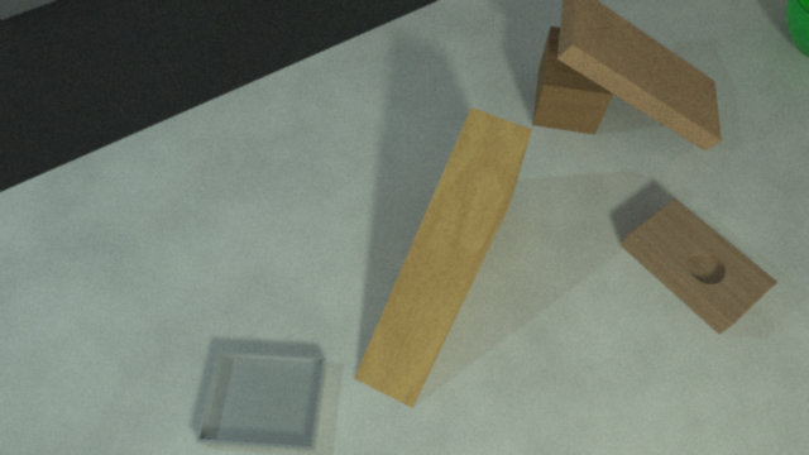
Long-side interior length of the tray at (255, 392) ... 6.6 centimeters
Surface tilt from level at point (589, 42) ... 28°
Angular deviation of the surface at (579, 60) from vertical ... 1°
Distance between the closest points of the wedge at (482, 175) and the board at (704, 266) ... 8.5 centimeters
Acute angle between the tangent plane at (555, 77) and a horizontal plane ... 0°
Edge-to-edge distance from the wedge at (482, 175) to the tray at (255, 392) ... 1.8 centimeters
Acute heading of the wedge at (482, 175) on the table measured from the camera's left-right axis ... 64°
